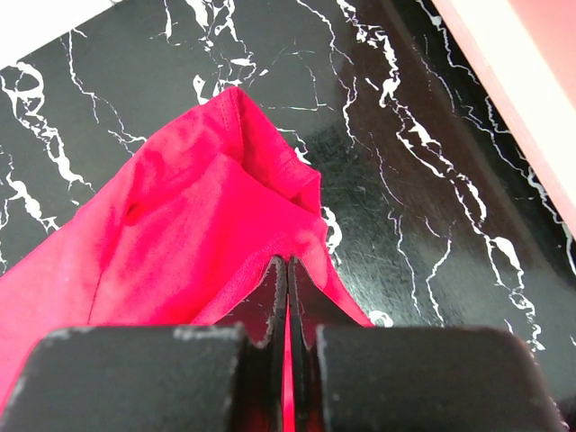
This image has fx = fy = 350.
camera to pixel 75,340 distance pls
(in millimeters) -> About 33 mm
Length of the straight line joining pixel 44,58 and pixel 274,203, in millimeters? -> About 186 mm
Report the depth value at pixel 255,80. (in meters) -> About 0.238 m
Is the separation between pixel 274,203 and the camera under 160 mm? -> No
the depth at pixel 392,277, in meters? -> About 0.240 m
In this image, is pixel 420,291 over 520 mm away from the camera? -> No
